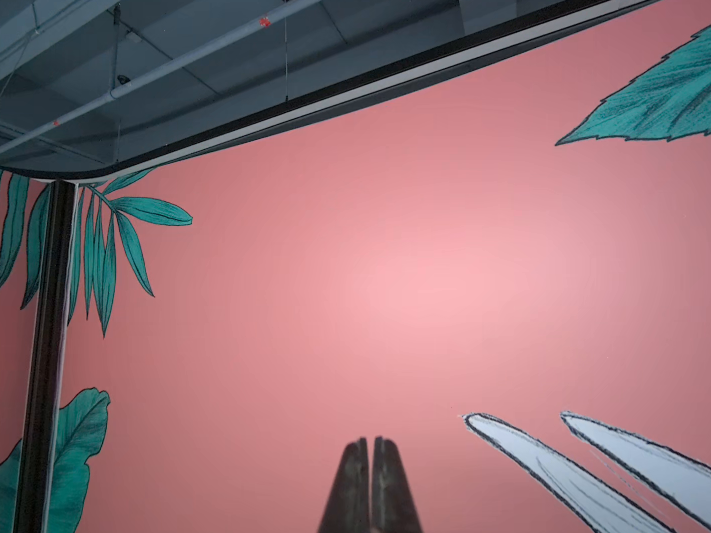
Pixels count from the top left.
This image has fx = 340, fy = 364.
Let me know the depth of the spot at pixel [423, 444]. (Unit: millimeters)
384 millimeters

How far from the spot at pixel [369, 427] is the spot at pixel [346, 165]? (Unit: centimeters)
32.6 centimeters

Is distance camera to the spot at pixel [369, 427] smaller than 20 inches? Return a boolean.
true

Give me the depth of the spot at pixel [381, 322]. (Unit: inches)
16.8 inches

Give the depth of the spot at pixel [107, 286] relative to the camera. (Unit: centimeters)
66.1 centimeters

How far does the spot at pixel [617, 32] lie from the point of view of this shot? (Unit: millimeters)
350 millimeters

